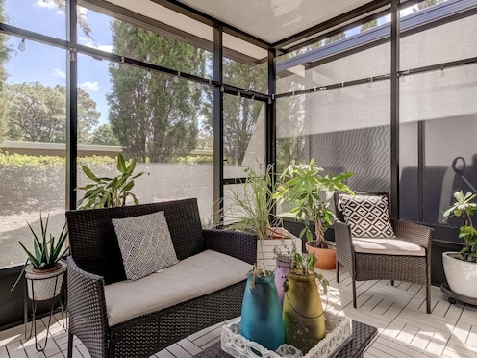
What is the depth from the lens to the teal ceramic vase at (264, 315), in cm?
119.8
